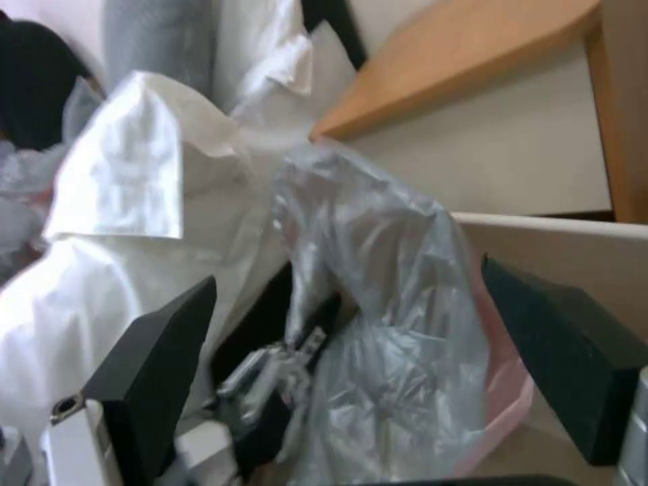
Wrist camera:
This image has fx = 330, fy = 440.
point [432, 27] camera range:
21 in
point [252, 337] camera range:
21 in
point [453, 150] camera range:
18 in
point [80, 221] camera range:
15 in
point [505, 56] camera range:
13 in
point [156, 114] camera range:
15 in
